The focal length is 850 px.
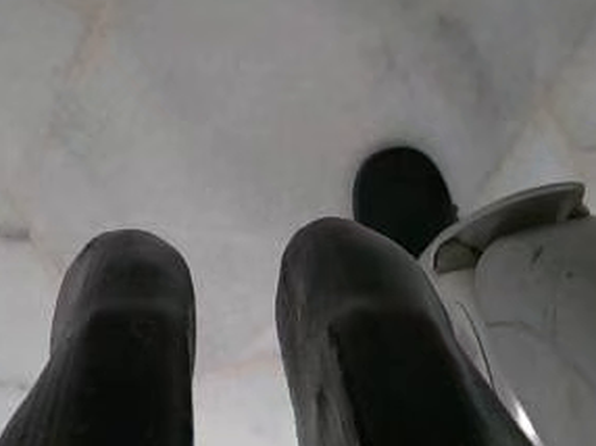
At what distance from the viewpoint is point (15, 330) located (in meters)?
0.679

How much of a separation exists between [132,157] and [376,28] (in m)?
0.206

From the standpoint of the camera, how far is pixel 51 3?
2.110 ft

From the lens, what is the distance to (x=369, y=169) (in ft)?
2.133

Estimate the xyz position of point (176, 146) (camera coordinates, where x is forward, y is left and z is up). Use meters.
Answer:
(0.653, 0.094, 0.058)

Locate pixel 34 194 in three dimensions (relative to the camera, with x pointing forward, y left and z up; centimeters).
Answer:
(66.3, 21.0, 2.2)

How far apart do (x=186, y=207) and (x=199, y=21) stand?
140 millimetres

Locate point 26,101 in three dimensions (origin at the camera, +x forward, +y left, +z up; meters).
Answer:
(0.654, 0.213, 0.096)

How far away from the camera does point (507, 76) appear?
25.24 inches

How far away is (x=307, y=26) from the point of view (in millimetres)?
638

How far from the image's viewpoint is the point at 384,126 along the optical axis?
25.44 inches

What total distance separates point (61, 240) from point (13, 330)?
8.7 cm

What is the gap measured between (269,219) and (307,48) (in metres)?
0.130

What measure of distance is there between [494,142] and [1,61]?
0.379m

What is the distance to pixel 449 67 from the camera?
641 mm

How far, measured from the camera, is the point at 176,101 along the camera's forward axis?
25.53 inches

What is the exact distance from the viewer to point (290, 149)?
650 millimetres
